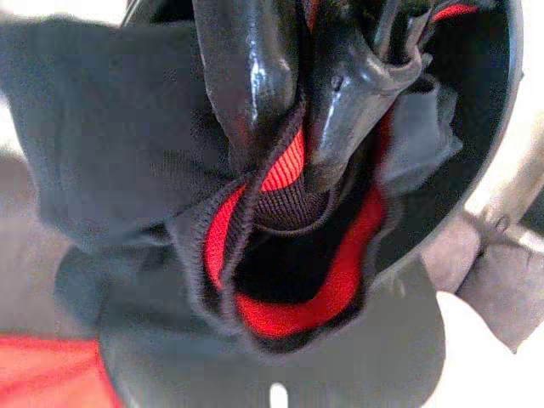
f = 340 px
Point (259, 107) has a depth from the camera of 5.9cm.
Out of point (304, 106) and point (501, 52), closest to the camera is point (304, 106).
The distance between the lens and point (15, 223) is 44.9cm.
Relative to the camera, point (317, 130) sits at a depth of 6.4cm.
